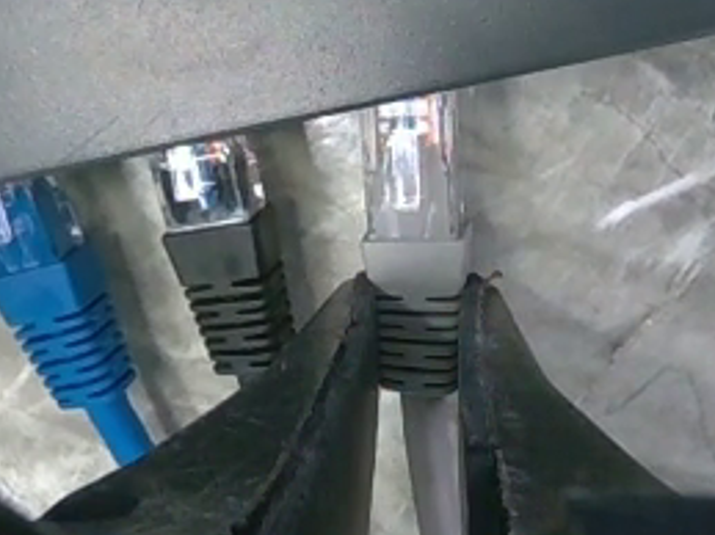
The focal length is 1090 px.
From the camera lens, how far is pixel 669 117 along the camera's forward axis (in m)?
0.141

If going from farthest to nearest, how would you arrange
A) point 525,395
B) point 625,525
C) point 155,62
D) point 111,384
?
point 111,384
point 155,62
point 525,395
point 625,525

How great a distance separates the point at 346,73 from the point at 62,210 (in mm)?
50

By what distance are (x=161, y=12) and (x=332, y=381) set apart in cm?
4.9

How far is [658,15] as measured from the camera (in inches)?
4.47

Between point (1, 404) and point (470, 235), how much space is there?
0.265 ft

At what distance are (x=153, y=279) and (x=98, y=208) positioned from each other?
0.044 feet

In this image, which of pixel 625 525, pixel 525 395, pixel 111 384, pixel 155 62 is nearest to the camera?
pixel 625 525

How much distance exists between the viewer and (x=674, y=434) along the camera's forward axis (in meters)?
0.157

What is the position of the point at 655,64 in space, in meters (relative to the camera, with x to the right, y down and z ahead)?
(0.039, -0.027, 0.139)

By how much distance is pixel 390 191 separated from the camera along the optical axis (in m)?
0.143

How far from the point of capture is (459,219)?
0.143 meters

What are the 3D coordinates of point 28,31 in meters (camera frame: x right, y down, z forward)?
(-0.039, -0.028, 0.130)

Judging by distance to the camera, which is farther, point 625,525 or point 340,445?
point 340,445

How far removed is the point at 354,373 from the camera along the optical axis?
11.3 cm

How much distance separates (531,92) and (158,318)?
66 millimetres

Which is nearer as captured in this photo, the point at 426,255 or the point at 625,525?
the point at 625,525

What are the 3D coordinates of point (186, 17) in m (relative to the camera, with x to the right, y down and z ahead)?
(-0.020, -0.029, 0.125)

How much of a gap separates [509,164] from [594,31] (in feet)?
0.114

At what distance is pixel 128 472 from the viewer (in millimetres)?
87

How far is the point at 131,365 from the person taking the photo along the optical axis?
0.160 meters

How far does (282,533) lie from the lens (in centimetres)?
7.4

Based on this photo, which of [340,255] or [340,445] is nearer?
[340,445]
